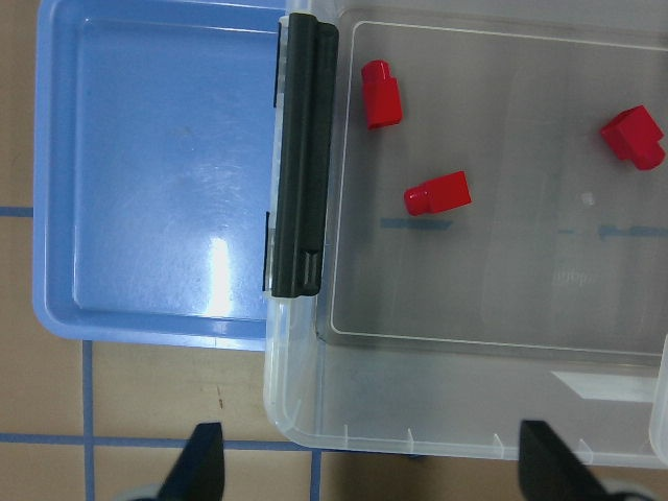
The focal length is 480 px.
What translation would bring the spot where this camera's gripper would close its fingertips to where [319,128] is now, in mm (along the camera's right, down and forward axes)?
(-24, -137, 154)

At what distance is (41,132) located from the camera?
0.45m

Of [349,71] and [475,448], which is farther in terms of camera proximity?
[349,71]

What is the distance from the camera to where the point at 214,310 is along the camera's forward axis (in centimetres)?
49.4

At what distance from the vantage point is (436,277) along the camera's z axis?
493 millimetres

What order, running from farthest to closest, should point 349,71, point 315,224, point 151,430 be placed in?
point 151,430, point 349,71, point 315,224

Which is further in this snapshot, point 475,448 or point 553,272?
point 553,272

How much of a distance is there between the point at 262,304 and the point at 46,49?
0.31 metres

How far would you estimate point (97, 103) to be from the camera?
472 millimetres

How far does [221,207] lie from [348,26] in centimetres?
21.5

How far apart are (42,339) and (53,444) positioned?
0.11m

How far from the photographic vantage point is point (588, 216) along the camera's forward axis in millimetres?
489

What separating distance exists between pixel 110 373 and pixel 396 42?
0.44m

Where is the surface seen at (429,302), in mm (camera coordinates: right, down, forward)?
(93, 53, 495)

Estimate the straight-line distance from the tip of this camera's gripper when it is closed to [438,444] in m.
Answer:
0.20

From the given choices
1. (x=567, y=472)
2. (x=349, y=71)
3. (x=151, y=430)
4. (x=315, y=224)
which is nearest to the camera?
(x=567, y=472)

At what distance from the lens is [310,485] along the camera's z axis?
1.682 ft

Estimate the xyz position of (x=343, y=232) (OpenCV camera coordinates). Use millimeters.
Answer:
(6, -18, 487)

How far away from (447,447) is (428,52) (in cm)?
35.7

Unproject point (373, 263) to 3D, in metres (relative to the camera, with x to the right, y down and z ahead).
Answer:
(0.035, 0.014, 0.490)

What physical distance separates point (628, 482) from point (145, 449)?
51.5 centimetres

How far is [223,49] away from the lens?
0.47 m

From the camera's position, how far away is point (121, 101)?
473 mm

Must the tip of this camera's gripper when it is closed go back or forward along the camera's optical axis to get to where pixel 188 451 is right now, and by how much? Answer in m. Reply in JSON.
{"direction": "back", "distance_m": 0.035}

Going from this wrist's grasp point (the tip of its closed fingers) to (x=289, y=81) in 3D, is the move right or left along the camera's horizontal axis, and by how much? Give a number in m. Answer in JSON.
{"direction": "left", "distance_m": 0.043}

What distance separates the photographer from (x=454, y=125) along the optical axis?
1.569ft

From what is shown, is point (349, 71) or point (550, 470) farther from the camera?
point (349, 71)
